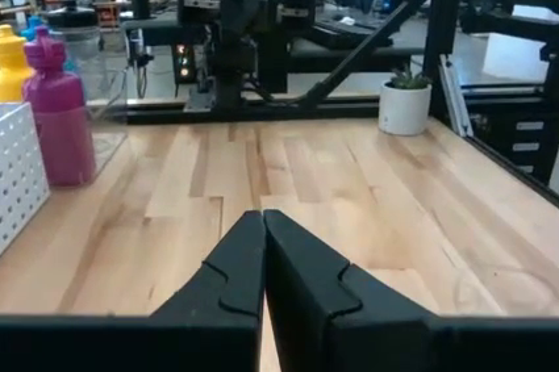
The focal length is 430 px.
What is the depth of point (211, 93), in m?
0.858
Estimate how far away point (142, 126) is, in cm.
76.3
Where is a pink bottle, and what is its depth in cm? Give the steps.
Position in the image: (53, 90)
Edge pixels: (37, 27), (76, 184)
Span in pixels = √((76 − 37)² + (184 − 27)²) = 162 px
Physical span ≈ 19.6 cm
Depth = focal length × physical span ÷ span in pixels = 430 × 19.6 ÷ 162 = 52.0 cm
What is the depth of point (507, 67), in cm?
352.0
